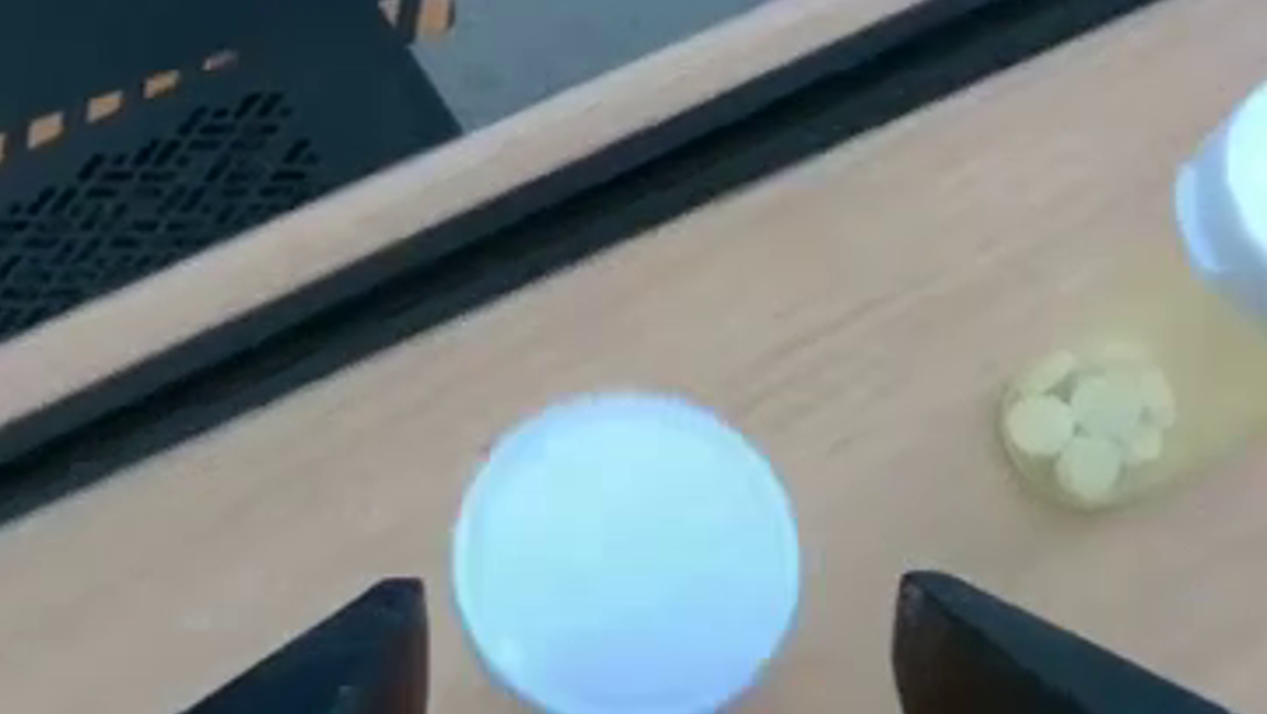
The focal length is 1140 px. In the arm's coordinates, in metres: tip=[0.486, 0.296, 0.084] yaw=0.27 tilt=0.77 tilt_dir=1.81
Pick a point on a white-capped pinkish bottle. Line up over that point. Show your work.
White-capped pinkish bottle: at (628, 568)
Where the gripper would land: (661, 628)
Gap right in the picture ≈ -0.006 m
Gap up in the picture ≈ -0.003 m
Picture right, in the arm's axes = (cos(yaw), sin(yaw)) = (cos(0.27), sin(0.27)) = (0.964, 0.267)
Picture up, in the arm's axes = (-sin(yaw), cos(yaw)) = (-0.267, 0.964)
Move = gap right * picture right + gap up * picture up = -0.006 * (0.964, 0.267) + (-0.003) * (-0.267, 0.964) = (-0.005, -0.004) m
Goal = tip + move = (0.486, 0.296) + (-0.005, -0.004) = (0.481, 0.292) m
Length of the move = sqrt((-0.005)^2 + (-0.004)^2) = 0.006 m
Lined up before the move (within 0.02 m)? 0.006 < 0.02, so yes
